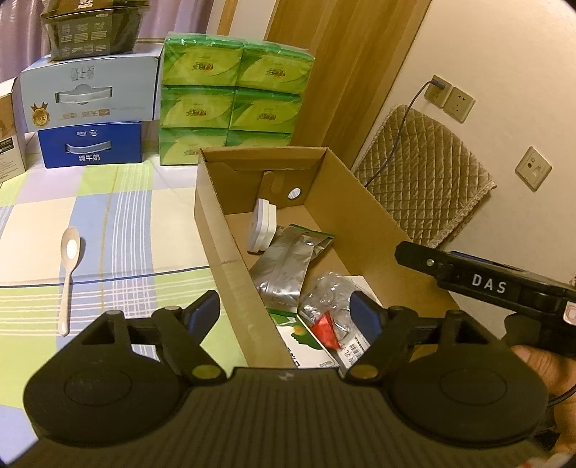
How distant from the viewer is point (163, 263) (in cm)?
34.4

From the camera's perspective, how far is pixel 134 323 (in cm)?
8.2

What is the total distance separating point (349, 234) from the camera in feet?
1.360

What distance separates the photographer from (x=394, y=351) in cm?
6.7

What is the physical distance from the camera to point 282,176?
42.4 cm

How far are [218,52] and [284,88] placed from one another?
141 millimetres

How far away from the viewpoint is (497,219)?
57.3cm

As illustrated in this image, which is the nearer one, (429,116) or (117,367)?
(117,367)

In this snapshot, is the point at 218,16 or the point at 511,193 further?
the point at 218,16

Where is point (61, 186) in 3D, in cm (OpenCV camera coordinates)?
(-41.4, -8.0, 36.1)

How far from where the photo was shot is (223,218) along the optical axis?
0.254 metres

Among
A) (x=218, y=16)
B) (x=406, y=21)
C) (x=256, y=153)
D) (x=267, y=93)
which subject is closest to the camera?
(x=256, y=153)

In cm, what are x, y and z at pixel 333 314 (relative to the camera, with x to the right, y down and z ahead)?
(5.7, 10.2, 30.8)

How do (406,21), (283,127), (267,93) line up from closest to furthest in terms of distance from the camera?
1. (267,93)
2. (283,127)
3. (406,21)

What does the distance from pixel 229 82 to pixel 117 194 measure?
0.895ft

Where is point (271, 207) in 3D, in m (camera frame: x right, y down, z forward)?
(-0.021, -0.032, 0.391)

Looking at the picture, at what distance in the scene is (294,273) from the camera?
1.028 feet

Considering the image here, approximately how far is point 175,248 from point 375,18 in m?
0.807

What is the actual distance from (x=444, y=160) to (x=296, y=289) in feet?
2.024

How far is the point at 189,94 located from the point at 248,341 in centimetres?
39.1

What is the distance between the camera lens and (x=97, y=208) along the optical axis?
0.362m

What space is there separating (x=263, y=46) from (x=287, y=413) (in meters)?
0.484

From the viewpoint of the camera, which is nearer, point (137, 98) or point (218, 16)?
point (137, 98)
